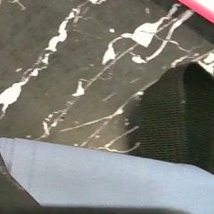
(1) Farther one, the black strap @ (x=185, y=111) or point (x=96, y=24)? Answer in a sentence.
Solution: Checking the black strap @ (x=185, y=111) against point (x=96, y=24), the farther from the camera turns out to be point (x=96, y=24).
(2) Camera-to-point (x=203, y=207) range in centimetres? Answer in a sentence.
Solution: The z-distance from the camera to point (x=203, y=207) is 24.2 centimeters.
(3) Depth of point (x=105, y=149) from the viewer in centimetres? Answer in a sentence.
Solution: Point (x=105, y=149) is at a depth of 28.0 centimeters.
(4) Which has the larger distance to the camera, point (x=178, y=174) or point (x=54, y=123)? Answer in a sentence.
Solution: Looking at point (x=178, y=174) and point (x=54, y=123), the one further back is point (x=54, y=123).
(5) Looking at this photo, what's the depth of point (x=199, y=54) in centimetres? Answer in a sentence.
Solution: The depth at point (x=199, y=54) is 29.8 centimeters.
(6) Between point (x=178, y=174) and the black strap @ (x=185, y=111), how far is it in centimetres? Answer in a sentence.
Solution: The direct distance between the black strap @ (x=185, y=111) and point (x=178, y=174) works out to 3.8 centimeters.
